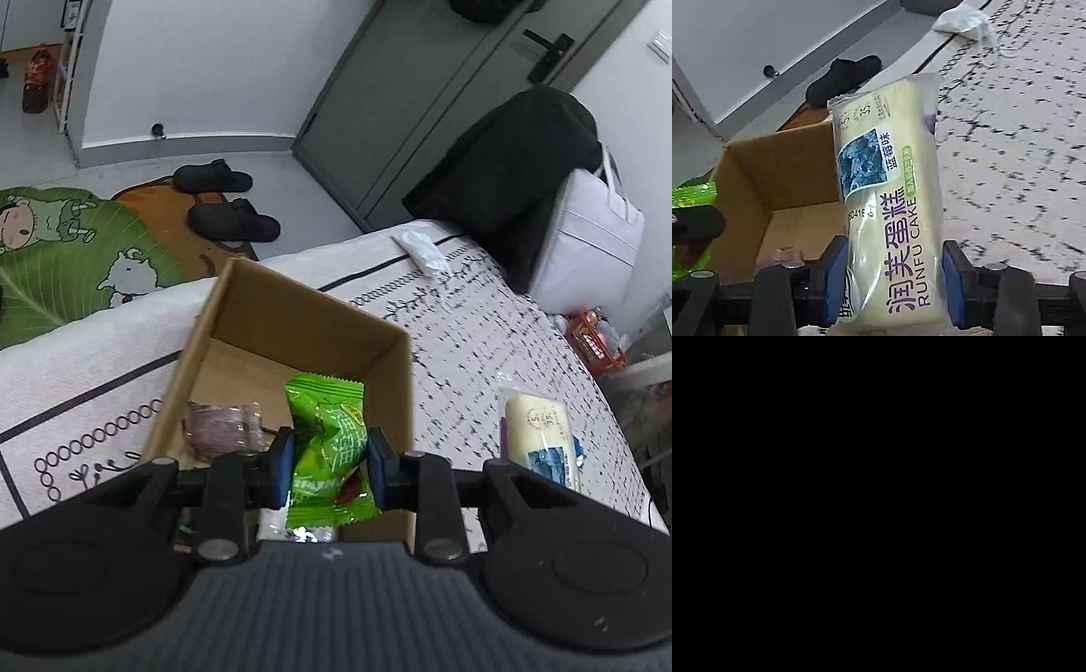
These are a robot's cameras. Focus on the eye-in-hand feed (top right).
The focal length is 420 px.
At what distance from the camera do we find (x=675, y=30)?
1.18m

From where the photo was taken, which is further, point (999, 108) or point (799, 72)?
point (799, 72)

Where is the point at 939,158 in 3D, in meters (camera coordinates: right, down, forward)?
(0.060, -0.010, 0.419)

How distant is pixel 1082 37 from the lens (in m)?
0.46

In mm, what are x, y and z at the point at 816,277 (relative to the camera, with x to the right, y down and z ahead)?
(-15, 27, 101)

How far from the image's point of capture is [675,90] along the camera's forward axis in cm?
150.9

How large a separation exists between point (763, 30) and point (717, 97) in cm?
28.5

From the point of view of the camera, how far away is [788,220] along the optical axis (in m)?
0.42

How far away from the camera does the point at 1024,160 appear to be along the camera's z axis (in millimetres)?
376

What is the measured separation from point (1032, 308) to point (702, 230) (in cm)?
16.1

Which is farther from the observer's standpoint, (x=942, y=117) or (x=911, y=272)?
(x=942, y=117)

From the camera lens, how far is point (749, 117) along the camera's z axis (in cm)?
145.1

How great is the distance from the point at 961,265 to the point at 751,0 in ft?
4.62

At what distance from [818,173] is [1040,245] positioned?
20.9cm

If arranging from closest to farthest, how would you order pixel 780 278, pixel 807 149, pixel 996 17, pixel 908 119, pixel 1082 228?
pixel 780 278 → pixel 908 119 → pixel 1082 228 → pixel 807 149 → pixel 996 17

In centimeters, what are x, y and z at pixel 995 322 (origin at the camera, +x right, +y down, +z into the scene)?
(2.2, 2.9, 7.3)

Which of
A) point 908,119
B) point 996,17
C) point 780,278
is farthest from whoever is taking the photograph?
point 996,17

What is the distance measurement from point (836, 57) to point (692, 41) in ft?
1.88

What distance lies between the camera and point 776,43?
1438 millimetres

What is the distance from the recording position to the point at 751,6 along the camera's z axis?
131.2 centimetres

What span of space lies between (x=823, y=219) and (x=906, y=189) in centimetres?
27.0

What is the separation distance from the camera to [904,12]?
170.2 centimetres
